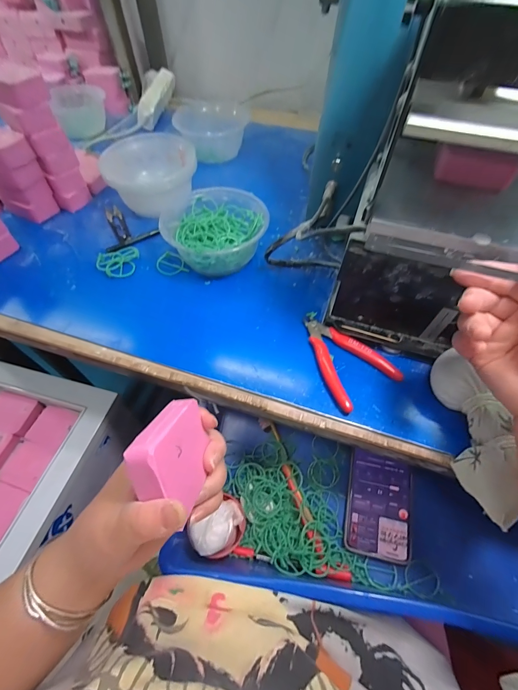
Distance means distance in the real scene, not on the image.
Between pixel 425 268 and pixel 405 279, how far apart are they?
1.9cm

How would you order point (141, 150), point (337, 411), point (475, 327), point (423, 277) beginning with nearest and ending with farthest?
point (475, 327) < point (423, 277) < point (337, 411) < point (141, 150)

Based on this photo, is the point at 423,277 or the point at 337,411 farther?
the point at 337,411

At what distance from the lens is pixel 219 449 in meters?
0.235

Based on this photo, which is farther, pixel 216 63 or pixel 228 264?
pixel 216 63

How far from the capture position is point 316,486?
400 millimetres

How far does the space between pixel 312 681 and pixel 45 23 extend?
1.139 meters

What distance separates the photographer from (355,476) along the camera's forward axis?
1.303 feet

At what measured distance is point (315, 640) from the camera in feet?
0.935

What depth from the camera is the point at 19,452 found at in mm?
470

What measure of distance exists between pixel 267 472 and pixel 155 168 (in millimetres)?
498

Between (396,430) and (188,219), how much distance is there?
1.160 feet

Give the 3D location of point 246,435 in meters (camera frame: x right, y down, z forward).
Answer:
(-0.018, 0.128, 0.434)

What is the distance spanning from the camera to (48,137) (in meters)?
0.417

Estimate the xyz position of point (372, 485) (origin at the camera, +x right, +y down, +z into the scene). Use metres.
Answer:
(0.145, 0.180, 0.391)

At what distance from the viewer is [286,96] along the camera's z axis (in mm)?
649

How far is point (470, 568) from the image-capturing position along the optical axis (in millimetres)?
353

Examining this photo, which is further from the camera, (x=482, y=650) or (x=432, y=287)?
(x=482, y=650)

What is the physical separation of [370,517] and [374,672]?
134mm

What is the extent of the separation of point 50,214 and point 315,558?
616mm

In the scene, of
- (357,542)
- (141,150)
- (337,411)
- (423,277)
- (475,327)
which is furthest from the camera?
(141,150)

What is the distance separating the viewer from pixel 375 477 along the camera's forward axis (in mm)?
394

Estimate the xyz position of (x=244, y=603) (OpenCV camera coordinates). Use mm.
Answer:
(-14, 250, 296)
